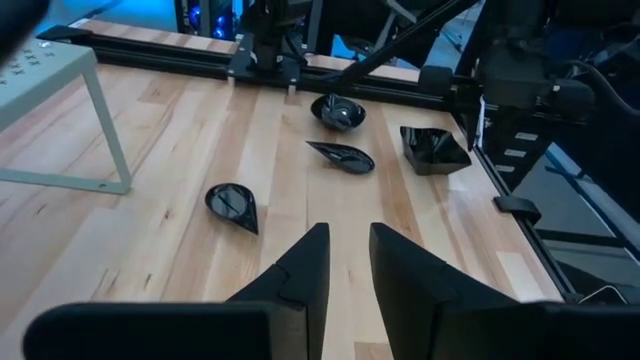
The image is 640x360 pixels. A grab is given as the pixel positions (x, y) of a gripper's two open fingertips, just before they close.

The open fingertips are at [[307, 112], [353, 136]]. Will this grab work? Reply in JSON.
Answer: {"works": true}

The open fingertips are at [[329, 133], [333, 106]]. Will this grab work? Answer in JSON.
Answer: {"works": true}

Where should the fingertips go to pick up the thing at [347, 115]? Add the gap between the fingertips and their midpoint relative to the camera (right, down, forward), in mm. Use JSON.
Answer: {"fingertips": [[306, 117], [362, 130]], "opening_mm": 90, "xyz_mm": [19, -93, 512]}

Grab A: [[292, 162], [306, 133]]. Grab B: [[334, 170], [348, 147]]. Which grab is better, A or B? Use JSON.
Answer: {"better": "B", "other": "slips"}

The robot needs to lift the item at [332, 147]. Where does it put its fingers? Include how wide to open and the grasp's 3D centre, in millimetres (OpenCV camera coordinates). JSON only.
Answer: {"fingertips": [[326, 173], [358, 145]], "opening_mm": 87, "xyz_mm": [30, -34, 453]}

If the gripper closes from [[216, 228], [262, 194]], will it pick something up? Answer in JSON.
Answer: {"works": true}

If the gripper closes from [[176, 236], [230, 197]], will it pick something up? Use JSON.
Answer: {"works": false, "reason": "finger_hits_object"}

